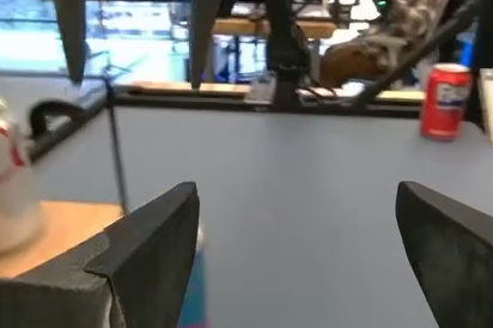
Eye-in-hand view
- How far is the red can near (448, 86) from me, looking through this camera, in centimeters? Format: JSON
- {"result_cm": 64.8}
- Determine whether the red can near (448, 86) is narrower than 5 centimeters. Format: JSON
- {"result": false}
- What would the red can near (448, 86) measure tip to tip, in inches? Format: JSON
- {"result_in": 5.1}
